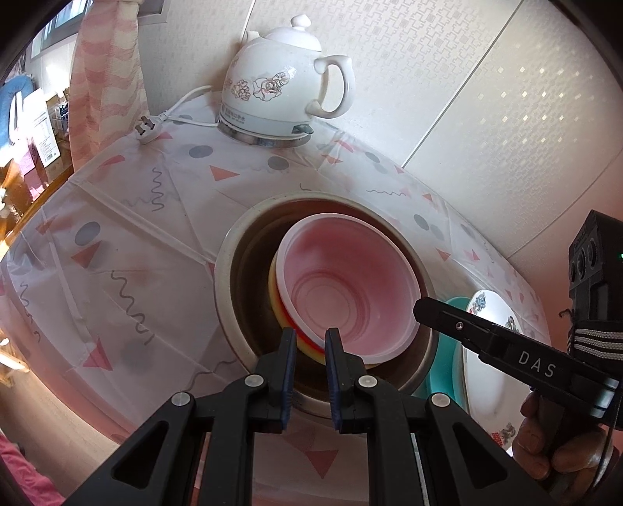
I'd like the distance from the camera to the white ceramic kettle at column 280, row 90. Measure in centimetres. Reply in plain English. The z-distance from the camera to the white ceramic kettle at column 280, row 90 is 22.7 cm.
How much more remote from the camera is the point at column 249, row 138 than the pink plastic bowl at column 347, row 287? Measure in centimetres. Reply in plain English. The additional distance from the camera to the point at column 249, row 138, beyond the pink plastic bowl at column 347, row 287, is 7.4 cm.
How distant is the white ceramic kettle at column 280, row 90 from the large steel bowl at column 234, row 280? Measure in centimetres. Reply in plain English. The 3D distance between the large steel bowl at column 234, row 280 and the white ceramic kettle at column 280, row 90 comes to 24.1 cm.
